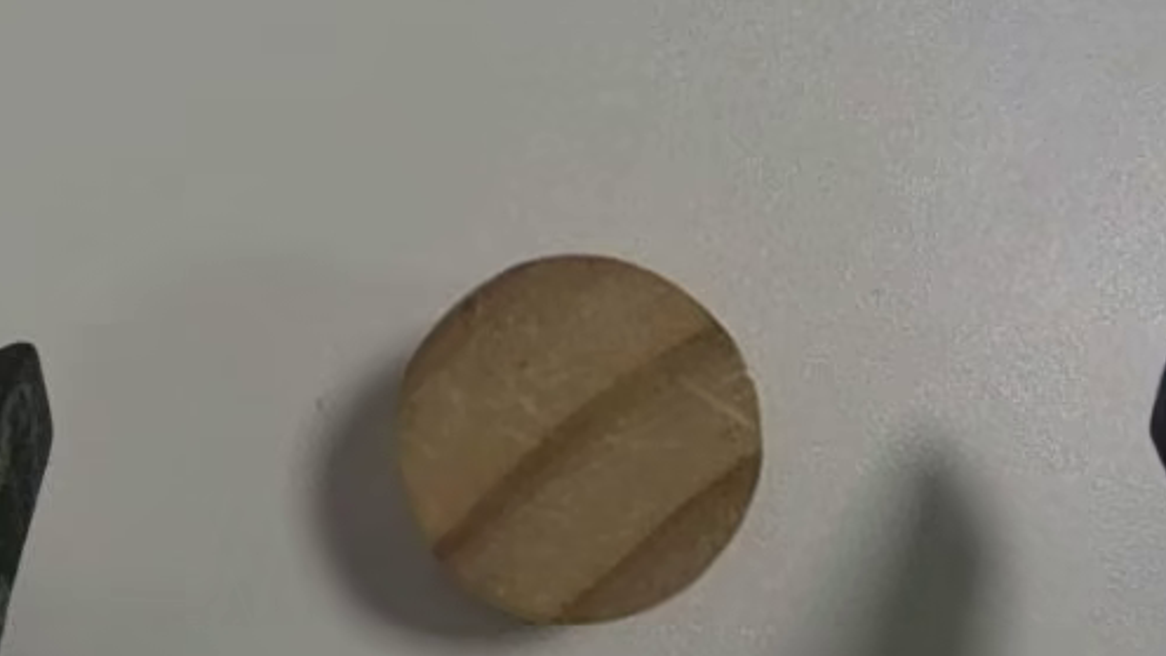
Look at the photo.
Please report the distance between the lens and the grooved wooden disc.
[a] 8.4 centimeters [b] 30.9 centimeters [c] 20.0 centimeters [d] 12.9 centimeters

d

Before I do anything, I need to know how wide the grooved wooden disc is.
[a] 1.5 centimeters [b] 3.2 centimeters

b

